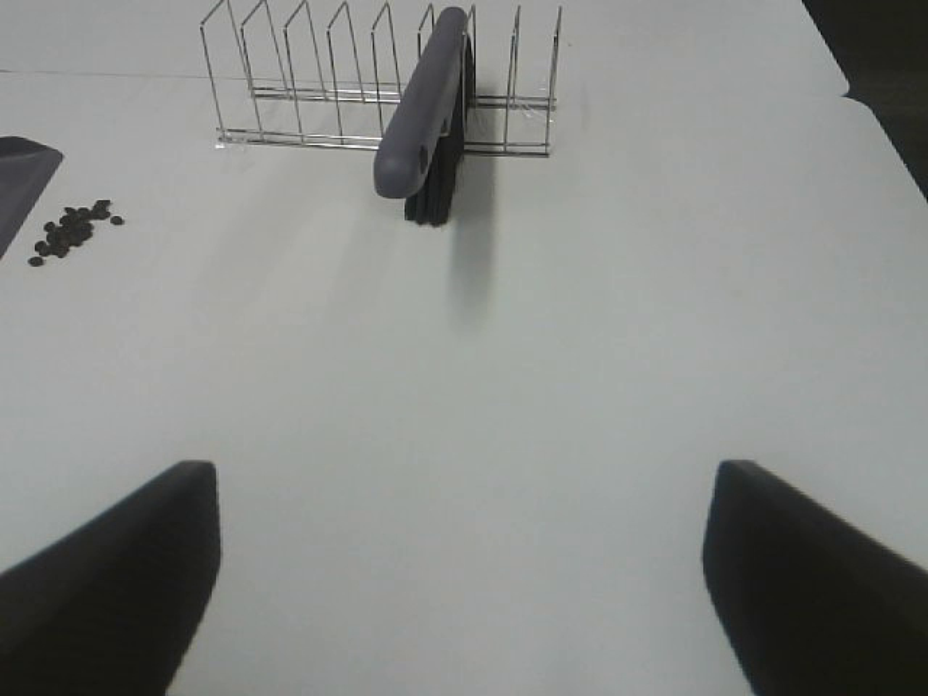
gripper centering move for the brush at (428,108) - 1 centimeter to the left, 3 centimeters up
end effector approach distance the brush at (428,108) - 38 centimeters
